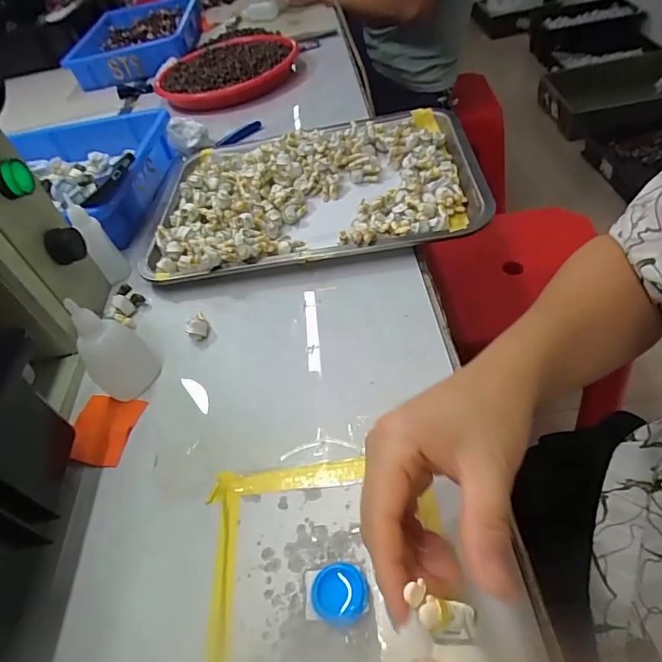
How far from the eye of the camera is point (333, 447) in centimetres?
31.1

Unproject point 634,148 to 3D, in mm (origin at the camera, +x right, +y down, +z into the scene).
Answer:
(1189, -717, 1816)

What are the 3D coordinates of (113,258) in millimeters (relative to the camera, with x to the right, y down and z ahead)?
(-233, -77, 495)

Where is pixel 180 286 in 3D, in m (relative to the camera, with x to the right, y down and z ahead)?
(-0.149, -0.044, 0.456)

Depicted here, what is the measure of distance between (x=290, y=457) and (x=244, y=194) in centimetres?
31.6

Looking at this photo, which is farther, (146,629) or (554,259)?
(554,259)

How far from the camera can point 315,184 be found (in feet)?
1.713

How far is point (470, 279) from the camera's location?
74.8 cm

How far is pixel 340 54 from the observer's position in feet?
2.709

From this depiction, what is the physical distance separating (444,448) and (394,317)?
195 millimetres

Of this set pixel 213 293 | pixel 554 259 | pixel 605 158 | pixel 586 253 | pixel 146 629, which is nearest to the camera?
pixel 146 629

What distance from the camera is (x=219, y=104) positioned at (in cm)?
76.1

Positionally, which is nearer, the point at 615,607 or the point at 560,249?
the point at 615,607

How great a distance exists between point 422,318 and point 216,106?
59.1 centimetres

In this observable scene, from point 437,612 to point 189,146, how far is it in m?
0.639

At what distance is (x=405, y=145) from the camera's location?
0.519 m

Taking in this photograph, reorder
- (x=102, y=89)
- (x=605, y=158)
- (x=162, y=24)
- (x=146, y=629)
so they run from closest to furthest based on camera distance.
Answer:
(x=146, y=629), (x=102, y=89), (x=162, y=24), (x=605, y=158)

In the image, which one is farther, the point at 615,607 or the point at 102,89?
the point at 102,89

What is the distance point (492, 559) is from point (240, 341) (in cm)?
27.9

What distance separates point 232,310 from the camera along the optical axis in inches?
16.96

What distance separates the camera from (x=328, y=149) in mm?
543

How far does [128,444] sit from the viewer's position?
34.6cm
